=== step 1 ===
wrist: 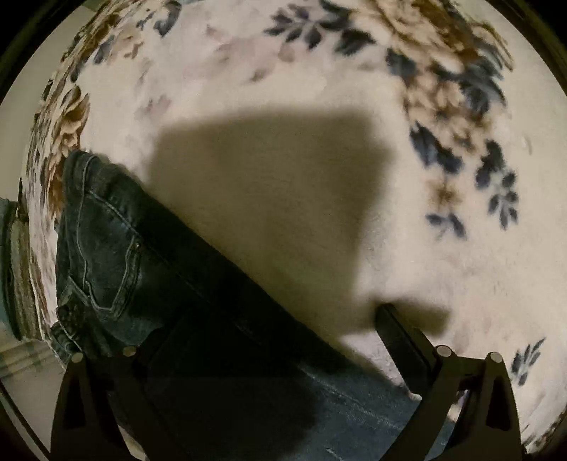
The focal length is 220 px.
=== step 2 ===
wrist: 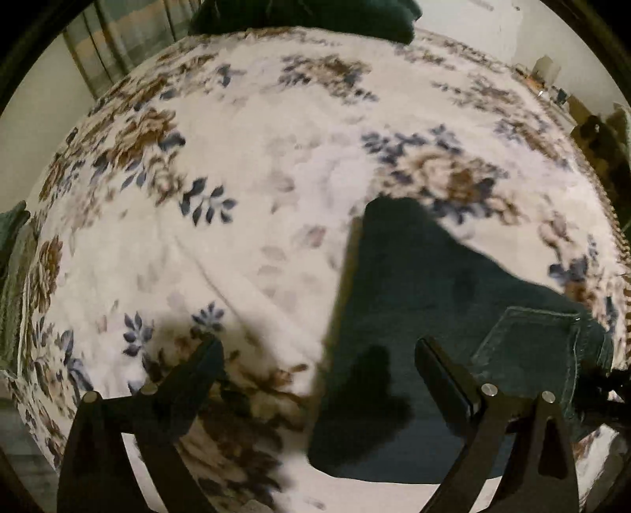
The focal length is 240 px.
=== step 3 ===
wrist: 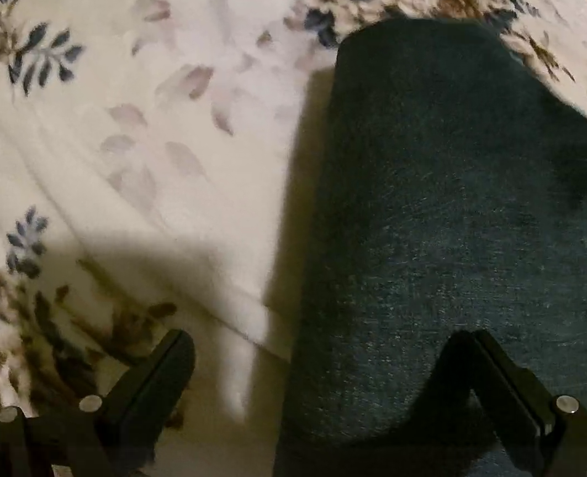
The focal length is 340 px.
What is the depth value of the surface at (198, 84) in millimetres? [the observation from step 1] About 108 mm.
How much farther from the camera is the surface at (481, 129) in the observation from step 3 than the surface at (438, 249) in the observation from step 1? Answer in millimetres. 34 mm.
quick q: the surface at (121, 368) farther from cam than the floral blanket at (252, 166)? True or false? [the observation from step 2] False.
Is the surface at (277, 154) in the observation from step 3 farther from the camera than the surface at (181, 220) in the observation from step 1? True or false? True.
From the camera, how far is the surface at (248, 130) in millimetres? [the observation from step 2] About 272 mm.
